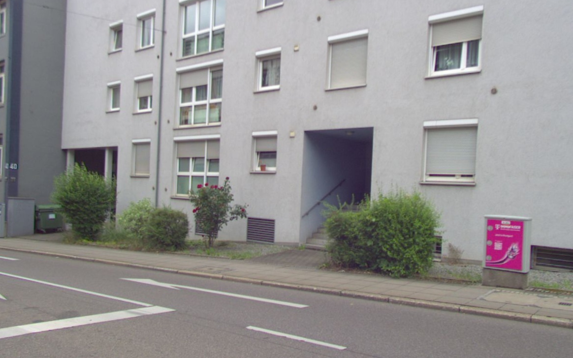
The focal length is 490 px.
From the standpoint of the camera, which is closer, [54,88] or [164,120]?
[164,120]

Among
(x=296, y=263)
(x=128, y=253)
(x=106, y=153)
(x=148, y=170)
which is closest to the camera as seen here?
(x=296, y=263)

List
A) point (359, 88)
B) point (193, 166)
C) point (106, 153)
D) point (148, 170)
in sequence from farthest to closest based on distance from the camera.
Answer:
point (106, 153), point (148, 170), point (193, 166), point (359, 88)

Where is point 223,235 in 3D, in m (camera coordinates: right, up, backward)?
(-2.31, -2.01, -17.77)

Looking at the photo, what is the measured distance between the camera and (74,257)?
15.3 meters

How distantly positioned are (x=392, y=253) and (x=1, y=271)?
960 centimetres

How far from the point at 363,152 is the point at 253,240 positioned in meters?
5.34

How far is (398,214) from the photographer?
34.7 ft

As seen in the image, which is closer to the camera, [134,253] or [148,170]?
[134,253]

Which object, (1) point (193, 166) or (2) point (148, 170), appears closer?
(1) point (193, 166)

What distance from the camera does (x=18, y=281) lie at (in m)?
10.0

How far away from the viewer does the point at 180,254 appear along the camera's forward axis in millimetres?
15113

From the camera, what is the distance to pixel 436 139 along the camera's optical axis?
1311 centimetres

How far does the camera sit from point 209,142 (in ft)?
61.3

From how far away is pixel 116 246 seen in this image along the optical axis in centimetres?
1749

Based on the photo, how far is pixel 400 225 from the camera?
10.5 metres

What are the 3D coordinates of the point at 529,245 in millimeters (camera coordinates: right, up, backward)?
(4316, -1156, -8877)

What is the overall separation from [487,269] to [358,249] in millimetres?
2987

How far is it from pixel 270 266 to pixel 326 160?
5507mm

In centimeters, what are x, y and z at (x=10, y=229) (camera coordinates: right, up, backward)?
(-1348, -239, -2342)

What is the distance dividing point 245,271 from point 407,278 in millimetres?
3804

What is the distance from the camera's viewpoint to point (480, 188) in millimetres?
12184

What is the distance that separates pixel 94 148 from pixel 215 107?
29.1 feet
